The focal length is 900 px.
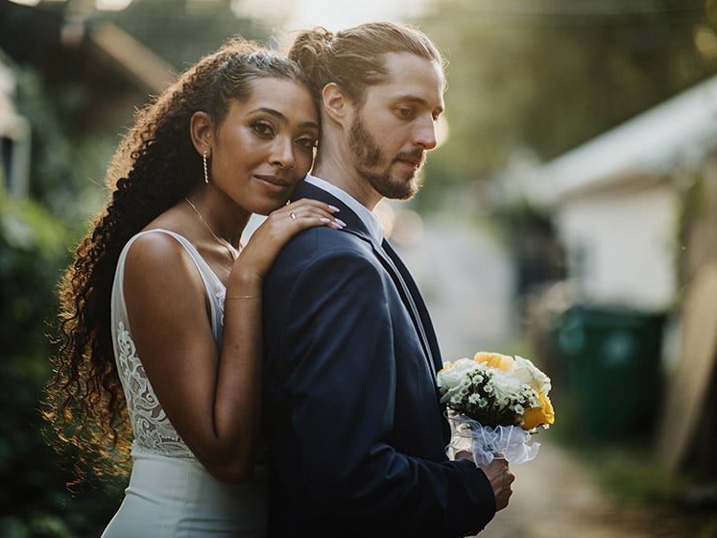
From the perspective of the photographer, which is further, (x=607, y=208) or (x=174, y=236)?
(x=607, y=208)

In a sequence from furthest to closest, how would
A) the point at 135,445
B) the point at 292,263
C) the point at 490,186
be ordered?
the point at 490,186 > the point at 135,445 > the point at 292,263

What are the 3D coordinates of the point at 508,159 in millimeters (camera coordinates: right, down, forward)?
(4331, -3152, 26140)

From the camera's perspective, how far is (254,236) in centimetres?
247

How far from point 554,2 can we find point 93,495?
15.8 metres

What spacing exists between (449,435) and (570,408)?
896cm

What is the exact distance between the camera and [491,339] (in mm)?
20271

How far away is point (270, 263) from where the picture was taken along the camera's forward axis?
7.97ft

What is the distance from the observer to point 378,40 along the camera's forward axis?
2555mm

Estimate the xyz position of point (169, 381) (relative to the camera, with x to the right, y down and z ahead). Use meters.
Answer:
(-0.52, 0.31, 2.49)

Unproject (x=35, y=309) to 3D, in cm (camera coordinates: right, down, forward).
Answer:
(-304, 38, 848)

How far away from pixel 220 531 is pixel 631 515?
18.1 ft

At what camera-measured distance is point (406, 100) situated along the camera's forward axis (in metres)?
2.53

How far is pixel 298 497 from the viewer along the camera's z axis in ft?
7.82

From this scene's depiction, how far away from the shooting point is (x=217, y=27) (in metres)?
20.8

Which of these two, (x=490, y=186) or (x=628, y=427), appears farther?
(x=490, y=186)

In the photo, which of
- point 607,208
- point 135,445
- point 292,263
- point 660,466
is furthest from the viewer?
point 607,208

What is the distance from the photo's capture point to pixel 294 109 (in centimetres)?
264

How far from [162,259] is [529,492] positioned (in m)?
6.33

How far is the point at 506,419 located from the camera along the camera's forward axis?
251 cm

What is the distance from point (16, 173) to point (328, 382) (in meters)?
9.77

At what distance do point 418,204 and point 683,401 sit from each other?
45305mm

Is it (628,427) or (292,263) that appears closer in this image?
(292,263)
